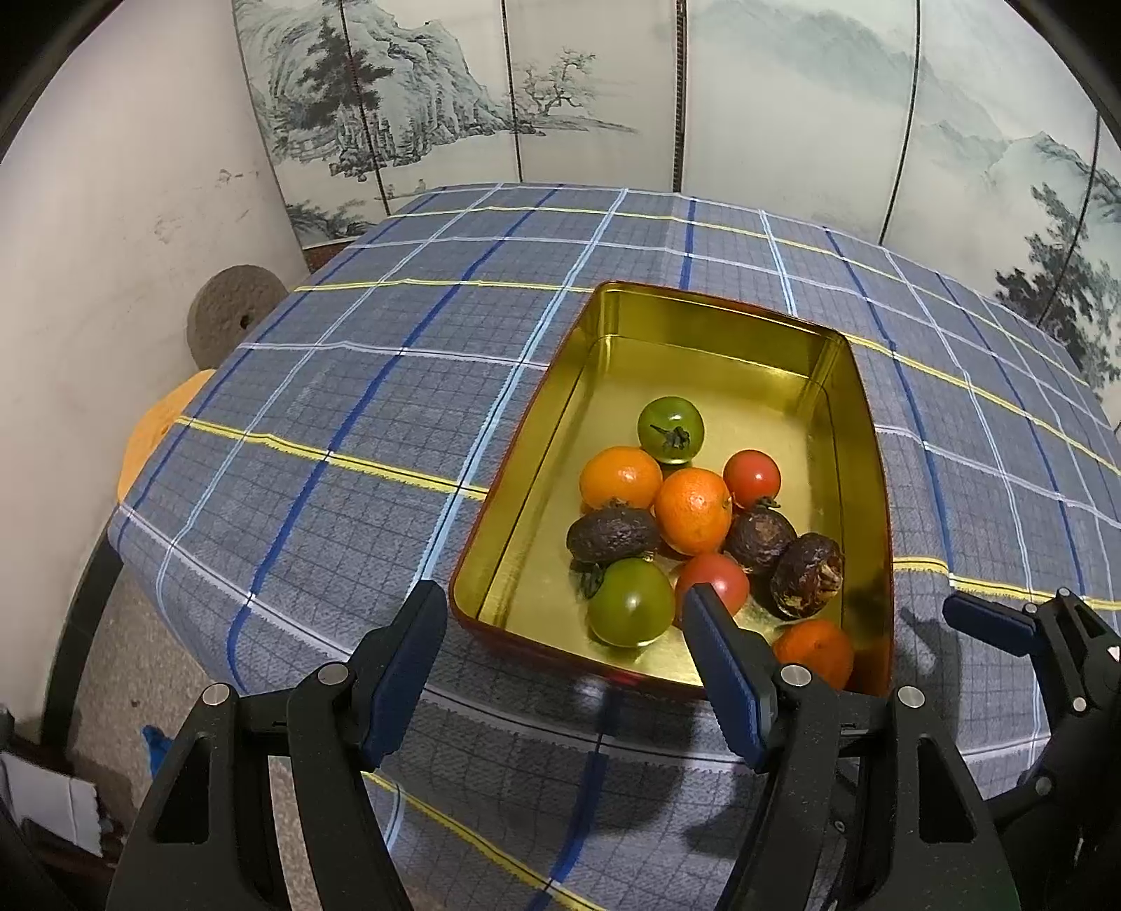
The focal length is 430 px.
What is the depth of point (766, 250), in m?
0.41
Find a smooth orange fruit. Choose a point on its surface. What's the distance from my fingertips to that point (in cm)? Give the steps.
Where the fingertips would meet: pixel (561, 586), depth ≈ 13.1 cm
Smooth orange fruit: pixel (624, 476), depth ≈ 19.8 cm
Forward = object depth - fingertip depth = 19.8 - 13.1 = 6.7 cm
Right of the fingertips ≈ 2.9 cm
Down from the fingertips ≈ -3.4 cm
Distance = sqrt(forward^2 + right^2 + down^2) = sqrt(6.7^2 + 2.9^2 + (-3.4)^2) = 8.1 cm
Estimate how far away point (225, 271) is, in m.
1.03
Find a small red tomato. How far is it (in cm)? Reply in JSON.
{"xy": [753, 476], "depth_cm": 20.0}
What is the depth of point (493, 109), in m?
0.85
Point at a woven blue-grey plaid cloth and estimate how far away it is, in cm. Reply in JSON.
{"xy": [328, 469], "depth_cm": 25.1}
